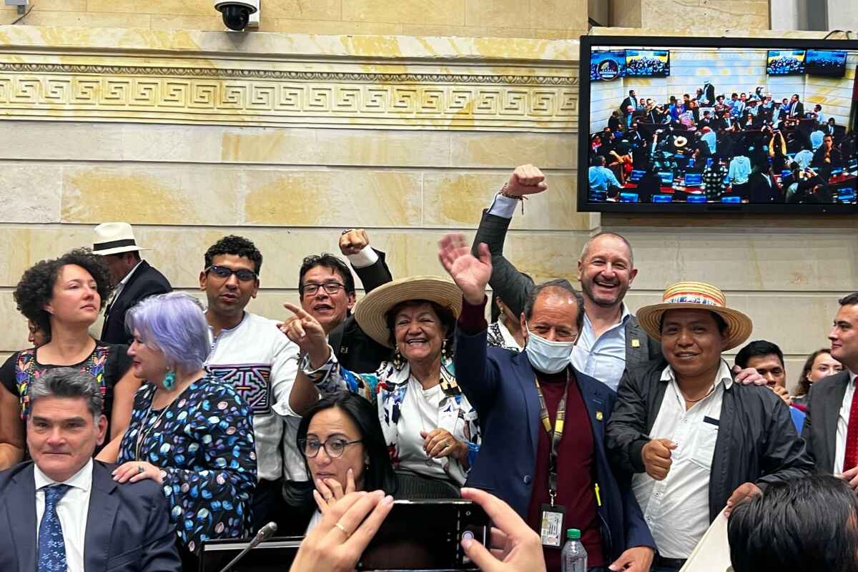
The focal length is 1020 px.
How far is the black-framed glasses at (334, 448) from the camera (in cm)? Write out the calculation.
Opposite edges: (300, 442), (360, 442)
Real size: about 21.6 cm
Size in the image = 360 - 300 = 60 px
Depth = focal length * real size / size in the image = 1020 * 21.6 / 60 = 367.2 cm
